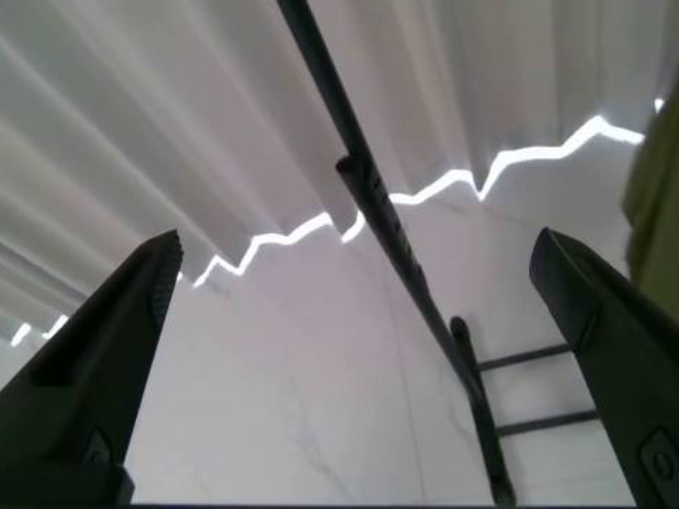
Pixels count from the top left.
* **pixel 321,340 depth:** 1.260 m
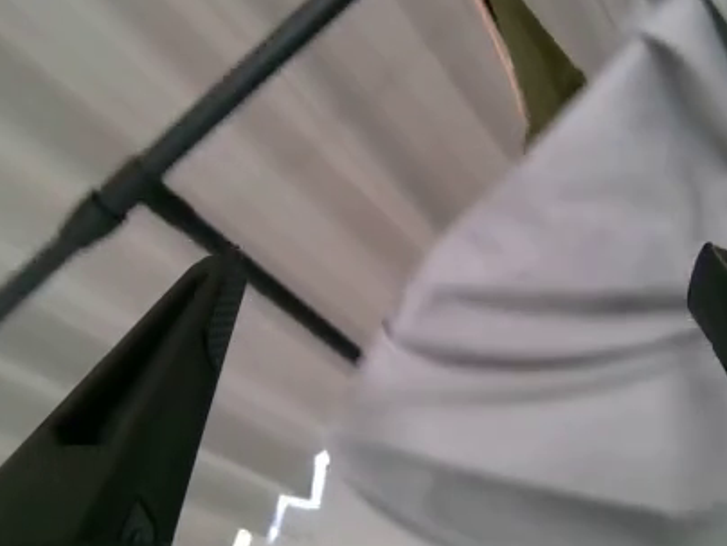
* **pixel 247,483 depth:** 1.654 m
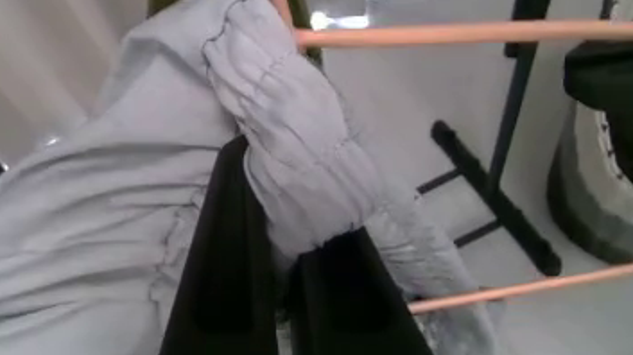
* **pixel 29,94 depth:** 1.349 m
